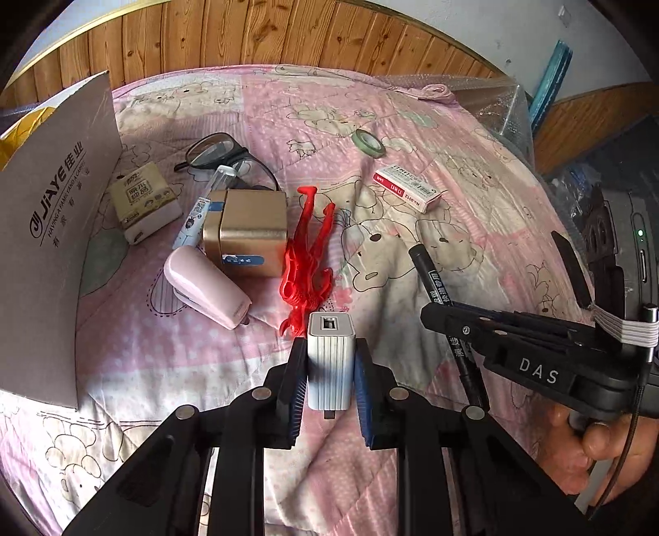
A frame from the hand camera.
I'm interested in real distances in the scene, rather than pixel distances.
### Point 253,324 and point 241,90: distance? Tell me briefly.
It's about 42.9 cm.

### How far into the scene is point 293,186, counting from the camera? Tell me briefly.
It's roughly 23.5 cm from the lens.

### Given point 450,124 and point 423,417, return the one closer to the camera. Tell me briefly.
Going with point 423,417.

### How far is point 480,385 from where the picture was taken? Tell me briefly.
It's roughly 14.2 cm from the lens.

### What is the direct line distance between point 480,385 and point 423,417? Tell me briefly.
Just about 11.1 cm.

### Which one is farther, camera-wise: point 333,107 or point 253,324? Tell me briefly.
Point 333,107 is more distant.

